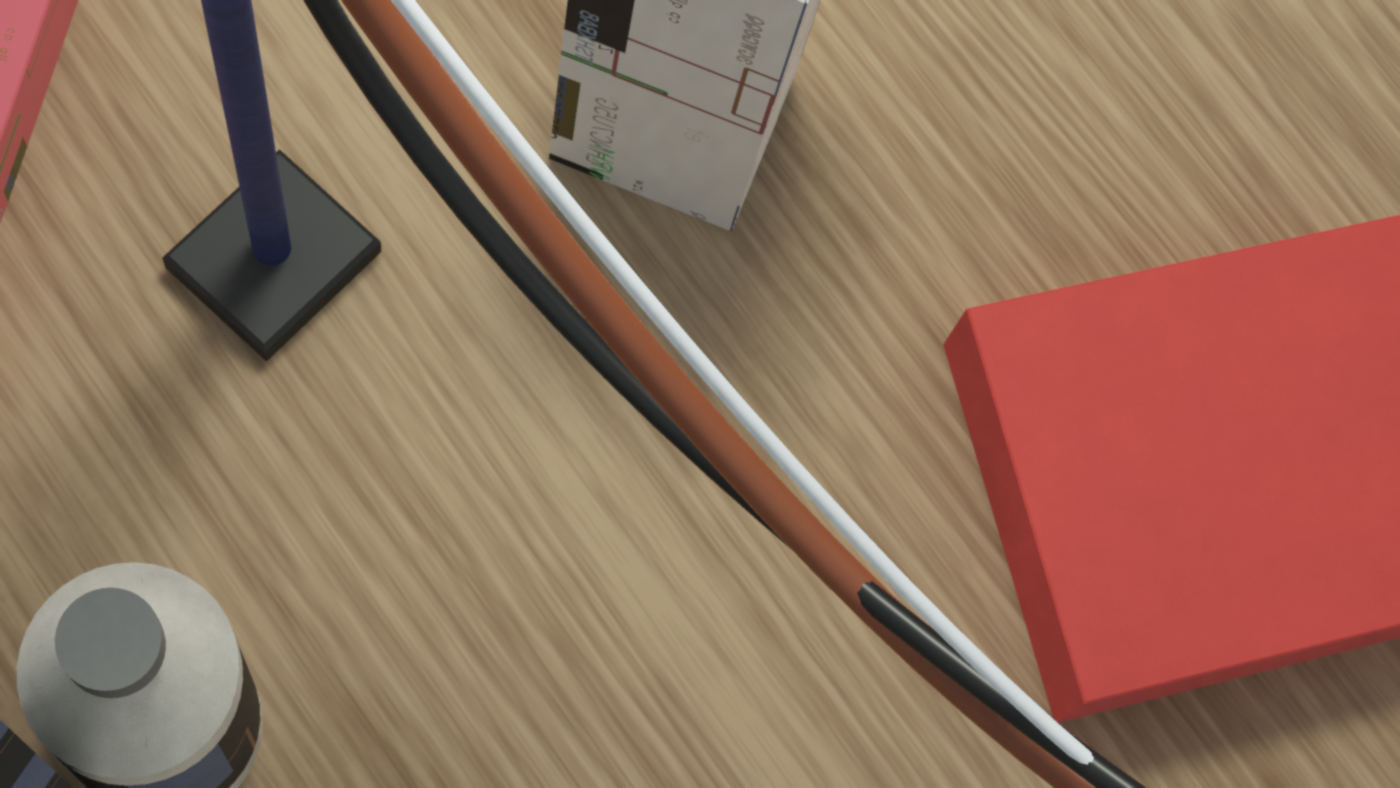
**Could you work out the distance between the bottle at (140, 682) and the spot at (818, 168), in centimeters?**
35.6 cm

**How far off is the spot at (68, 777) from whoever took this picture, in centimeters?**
84.6 cm

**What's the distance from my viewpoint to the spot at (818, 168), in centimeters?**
94.0 cm

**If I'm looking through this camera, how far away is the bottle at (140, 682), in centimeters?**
70.3 cm

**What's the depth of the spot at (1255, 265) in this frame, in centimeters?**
89.9 cm

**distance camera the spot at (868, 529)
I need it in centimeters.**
90.1 cm

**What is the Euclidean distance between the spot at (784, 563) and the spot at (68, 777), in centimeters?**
26.3 cm

